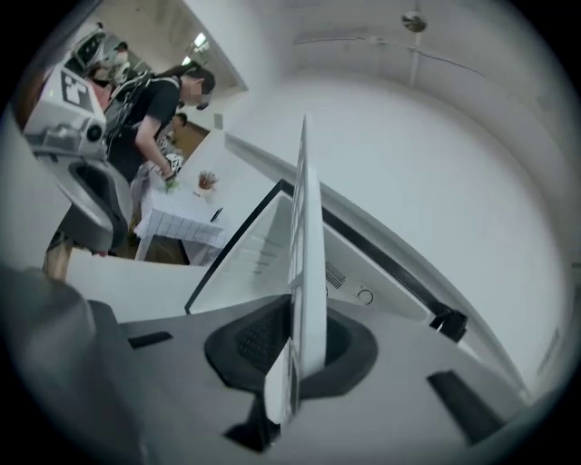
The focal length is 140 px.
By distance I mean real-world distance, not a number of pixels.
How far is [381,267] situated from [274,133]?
54.56 inches

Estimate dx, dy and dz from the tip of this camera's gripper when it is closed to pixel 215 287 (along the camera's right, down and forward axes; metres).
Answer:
(-0.200, 0.106, 0.218)

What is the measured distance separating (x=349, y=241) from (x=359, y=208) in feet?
2.114

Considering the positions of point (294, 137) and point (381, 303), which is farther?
point (294, 137)

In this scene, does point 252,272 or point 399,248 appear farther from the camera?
point 399,248

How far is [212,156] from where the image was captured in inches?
62.51

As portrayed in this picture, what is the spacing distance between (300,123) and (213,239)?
4.287 ft

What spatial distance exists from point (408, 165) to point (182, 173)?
2.673 metres

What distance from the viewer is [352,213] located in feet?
2.857

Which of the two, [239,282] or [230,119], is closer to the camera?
[239,282]

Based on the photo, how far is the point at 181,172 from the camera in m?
1.700

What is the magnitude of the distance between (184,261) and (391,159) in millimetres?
2315

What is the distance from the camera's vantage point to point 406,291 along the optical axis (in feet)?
0.561

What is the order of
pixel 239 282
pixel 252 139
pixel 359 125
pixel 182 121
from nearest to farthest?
pixel 239 282 → pixel 359 125 → pixel 252 139 → pixel 182 121

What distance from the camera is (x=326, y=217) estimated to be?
0.243 metres

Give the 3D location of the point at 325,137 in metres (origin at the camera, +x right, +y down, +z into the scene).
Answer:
(0.258, -0.711, 0.940)

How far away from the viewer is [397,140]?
2.432ft

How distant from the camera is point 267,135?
117.1 cm

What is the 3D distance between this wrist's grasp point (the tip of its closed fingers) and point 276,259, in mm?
367

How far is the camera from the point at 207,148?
1.543 metres

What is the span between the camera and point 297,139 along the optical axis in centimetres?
102.8

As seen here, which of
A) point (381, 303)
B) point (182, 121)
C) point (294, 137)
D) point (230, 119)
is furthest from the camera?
point (182, 121)

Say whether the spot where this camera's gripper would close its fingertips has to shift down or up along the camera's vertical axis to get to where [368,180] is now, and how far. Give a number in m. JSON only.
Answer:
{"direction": "up", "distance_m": 0.355}

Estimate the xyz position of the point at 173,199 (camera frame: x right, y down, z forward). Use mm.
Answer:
(-874, -215, 812)

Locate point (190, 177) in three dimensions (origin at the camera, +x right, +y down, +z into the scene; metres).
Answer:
(-1.390, -0.694, 1.546)

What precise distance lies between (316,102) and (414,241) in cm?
149.9

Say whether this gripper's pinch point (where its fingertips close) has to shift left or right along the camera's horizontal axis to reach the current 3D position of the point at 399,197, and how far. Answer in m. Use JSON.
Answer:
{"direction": "right", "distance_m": 0.646}
